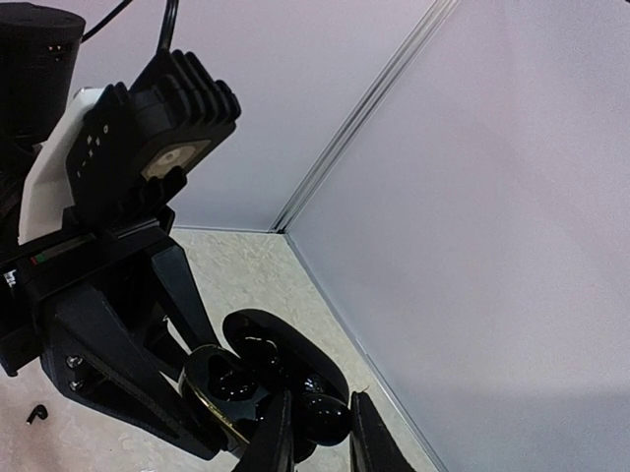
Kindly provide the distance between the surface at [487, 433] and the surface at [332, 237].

56.7 cm.

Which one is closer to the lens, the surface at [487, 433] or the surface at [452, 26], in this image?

The surface at [487, 433].

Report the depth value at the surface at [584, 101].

43.0 cm.

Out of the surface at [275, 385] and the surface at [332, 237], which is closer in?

The surface at [275, 385].

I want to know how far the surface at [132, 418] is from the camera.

10.6 cm.

